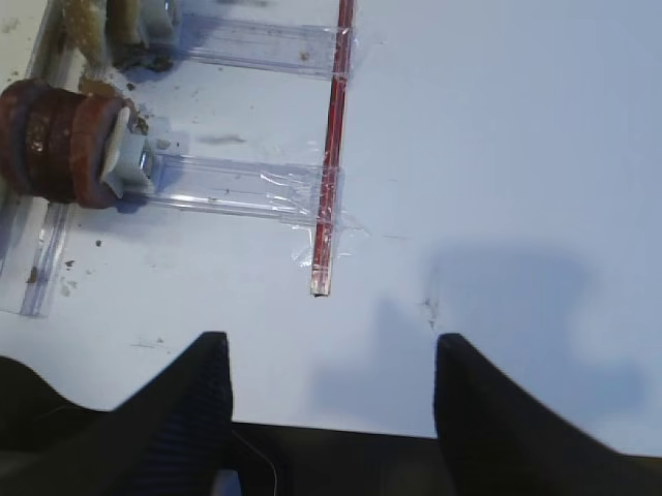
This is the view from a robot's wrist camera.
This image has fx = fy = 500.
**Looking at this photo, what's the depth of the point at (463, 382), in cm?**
It's 9.2 centimetres away.

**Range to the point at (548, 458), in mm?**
It's roughly 69 millimetres from the lens.

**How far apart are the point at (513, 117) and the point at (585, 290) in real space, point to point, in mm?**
127 millimetres or so.

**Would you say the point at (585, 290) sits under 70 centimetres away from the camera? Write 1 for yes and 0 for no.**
1

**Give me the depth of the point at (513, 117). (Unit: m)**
Its depth is about 0.356 metres.

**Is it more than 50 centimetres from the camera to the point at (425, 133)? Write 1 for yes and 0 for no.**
0

